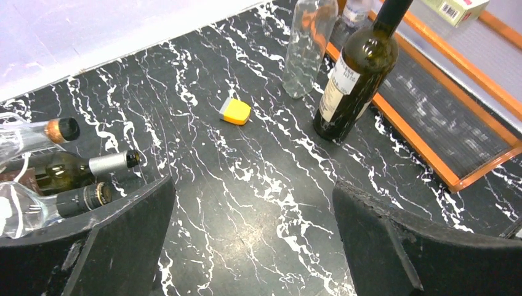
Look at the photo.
If you cut the photo vertically between the wine bottle at (367, 61) and the small yellow block at (234, 112), would the small yellow block at (234, 112) be on the right-hand piece?
Answer: No
Which side of the wine bottle at (367, 61) would I tap, left or right as seen in the image, to move it farther from the small yellow block at (234, 112)?
Answer: Left
For the small yellow block at (234, 112) and the wine bottle at (367, 61) to be equally far from the camera by moving only the wine bottle at (367, 61), should the wine bottle at (367, 61) go toward the camera or away from the camera?
Answer: Away from the camera
